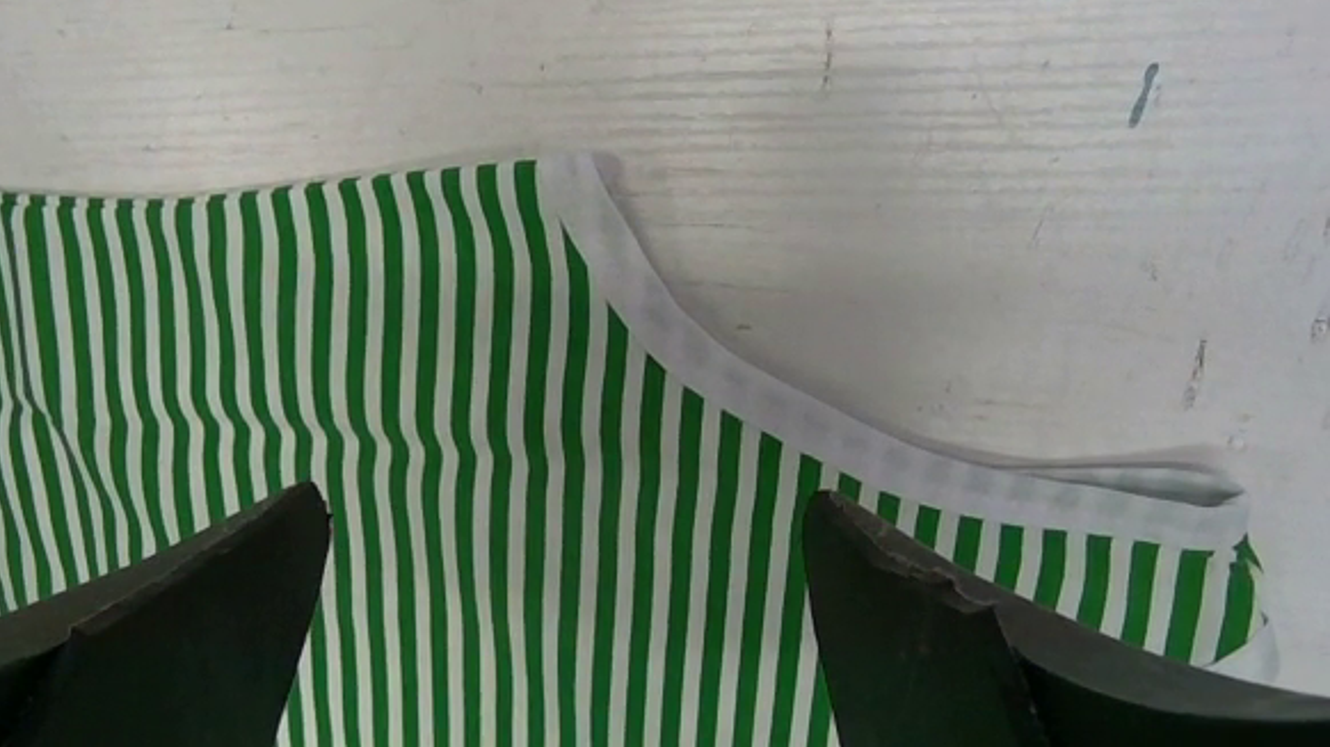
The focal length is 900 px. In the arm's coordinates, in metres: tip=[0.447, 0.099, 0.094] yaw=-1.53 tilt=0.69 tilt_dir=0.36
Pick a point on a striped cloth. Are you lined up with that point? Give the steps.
Striped cloth: at (556, 732)
Going straight down, the gripper lands at: (652, 408)
Gap right in the image: about -0.027 m
Gap up in the image: about -0.098 m
Image right, in the arm's axes = (cos(yaw), sin(yaw)) = (cos(-1.53), sin(-1.53)) = (0.041, -0.999)
Image up, in the arm's axes = (-sin(yaw), cos(yaw)) = (0.999, 0.041)
Move = gap right * image right + gap up * image up = -0.027 * (0.041, -0.999) + (-0.098) * (0.999, 0.041) = (-0.099, 0.023) m
New position = tip + move = (0.447, 0.099) + (-0.099, 0.023) = (0.348, 0.122) m
Length of the move = sqrt((-0.099)^2 + 0.023^2) = 0.102 m
Lined up (within 0.02 m)? 0.102 >= 0.02, so no
